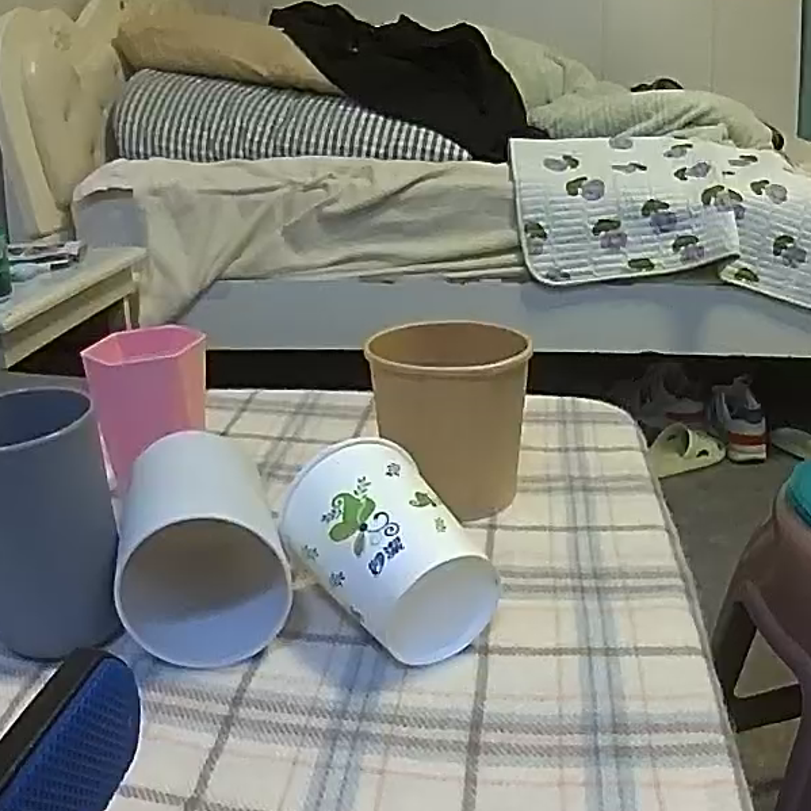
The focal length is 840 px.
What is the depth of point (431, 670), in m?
0.319
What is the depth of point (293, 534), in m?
0.341
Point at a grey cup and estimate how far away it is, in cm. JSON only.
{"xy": [31, 519], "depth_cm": 28.4}
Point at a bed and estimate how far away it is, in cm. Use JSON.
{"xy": [559, 228], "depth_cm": 144.5}
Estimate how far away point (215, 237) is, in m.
1.474
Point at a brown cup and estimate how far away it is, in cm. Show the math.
Pixel: (451, 410)
Edge pixels: (375, 421), (523, 421)
Size in the image = 523 - 375 = 148 px
Actual size ~ 7.5 cm
Distance from the camera = focal length * actual size / size in the image = 840 * 7.5 / 148 = 42.6 cm
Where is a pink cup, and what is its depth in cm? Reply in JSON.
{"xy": [146, 390], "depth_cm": 39.5}
